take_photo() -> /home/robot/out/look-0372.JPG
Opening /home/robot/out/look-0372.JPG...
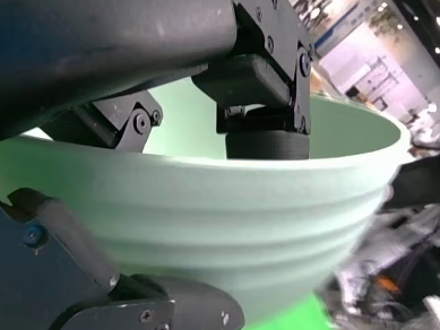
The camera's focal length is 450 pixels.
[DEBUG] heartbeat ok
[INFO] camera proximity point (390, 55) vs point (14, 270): point (14, 270)
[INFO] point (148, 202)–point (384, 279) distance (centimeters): 290
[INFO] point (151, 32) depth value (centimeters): 9
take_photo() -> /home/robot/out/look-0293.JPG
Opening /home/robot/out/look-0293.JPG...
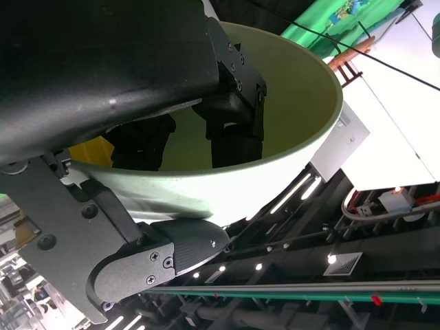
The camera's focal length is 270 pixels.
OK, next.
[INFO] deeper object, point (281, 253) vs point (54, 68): point (281, 253)
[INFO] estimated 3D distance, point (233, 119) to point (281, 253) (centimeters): 577
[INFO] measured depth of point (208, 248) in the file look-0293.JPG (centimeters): 12
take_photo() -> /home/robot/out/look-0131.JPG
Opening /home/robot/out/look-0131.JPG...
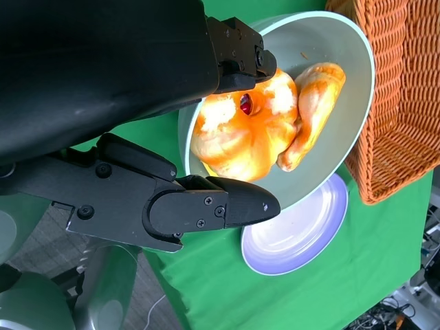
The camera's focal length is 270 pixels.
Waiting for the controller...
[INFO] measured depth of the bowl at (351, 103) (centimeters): 27
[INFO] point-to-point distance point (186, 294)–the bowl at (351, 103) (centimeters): 36
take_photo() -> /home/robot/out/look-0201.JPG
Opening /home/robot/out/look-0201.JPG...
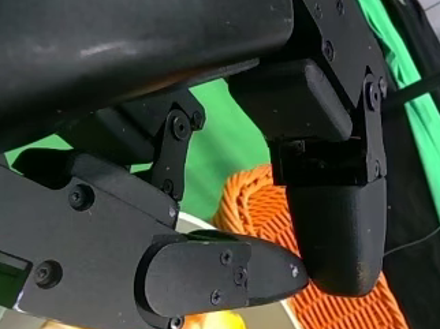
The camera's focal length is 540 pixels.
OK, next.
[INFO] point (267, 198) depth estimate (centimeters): 42
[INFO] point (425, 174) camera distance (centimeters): 89
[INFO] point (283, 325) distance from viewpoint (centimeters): 30
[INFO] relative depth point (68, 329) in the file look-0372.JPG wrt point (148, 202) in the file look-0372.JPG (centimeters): -3
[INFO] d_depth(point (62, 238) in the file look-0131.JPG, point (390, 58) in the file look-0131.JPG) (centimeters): 65
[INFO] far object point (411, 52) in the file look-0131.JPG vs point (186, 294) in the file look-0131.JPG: point (186, 294) in the file look-0131.JPG
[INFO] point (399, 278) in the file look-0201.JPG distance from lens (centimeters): 92
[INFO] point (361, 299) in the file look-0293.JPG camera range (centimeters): 301
